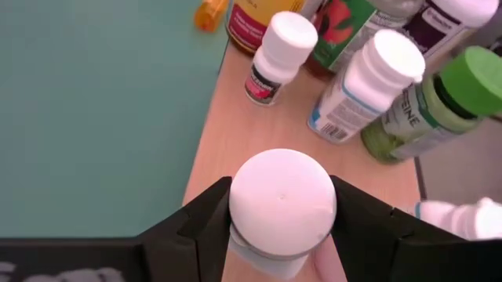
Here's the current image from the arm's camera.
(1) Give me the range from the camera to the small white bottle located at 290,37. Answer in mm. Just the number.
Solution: 165
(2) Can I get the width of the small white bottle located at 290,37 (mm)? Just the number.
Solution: 33
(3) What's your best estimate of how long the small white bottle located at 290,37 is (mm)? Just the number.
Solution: 72
